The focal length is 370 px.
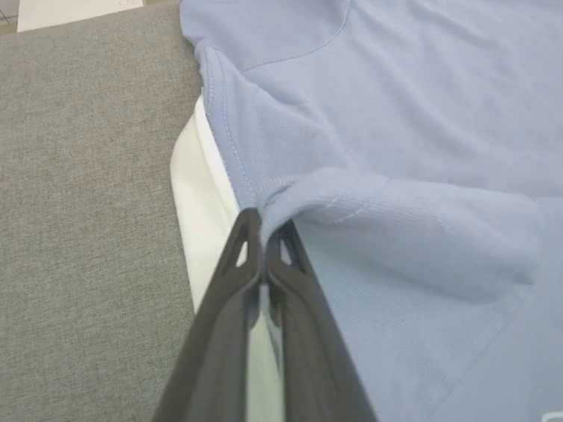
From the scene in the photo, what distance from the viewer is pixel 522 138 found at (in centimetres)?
22.6

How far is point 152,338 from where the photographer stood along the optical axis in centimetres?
16.6

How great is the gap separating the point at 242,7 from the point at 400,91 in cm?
13.5

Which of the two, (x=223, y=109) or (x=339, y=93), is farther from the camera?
(x=339, y=93)

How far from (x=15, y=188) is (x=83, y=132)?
0.05 m

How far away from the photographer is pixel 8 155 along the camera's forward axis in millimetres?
202

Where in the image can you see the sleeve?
(406, 236)

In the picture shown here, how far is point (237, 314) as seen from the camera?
0.239ft

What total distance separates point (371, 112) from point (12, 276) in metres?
0.22

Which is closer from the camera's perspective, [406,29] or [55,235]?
[55,235]

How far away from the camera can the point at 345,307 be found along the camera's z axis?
0.17m

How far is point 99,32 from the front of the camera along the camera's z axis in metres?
0.25

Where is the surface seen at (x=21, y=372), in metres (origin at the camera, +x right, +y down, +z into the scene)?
(-0.119, 0.075, 0.156)

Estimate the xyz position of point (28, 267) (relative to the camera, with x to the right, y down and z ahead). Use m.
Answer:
(-0.130, 0.029, 0.175)

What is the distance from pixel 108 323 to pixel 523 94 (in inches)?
11.13

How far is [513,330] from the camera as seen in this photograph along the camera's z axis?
178mm

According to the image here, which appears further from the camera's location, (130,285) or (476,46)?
(476,46)

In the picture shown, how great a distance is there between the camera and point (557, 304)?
0.608 feet
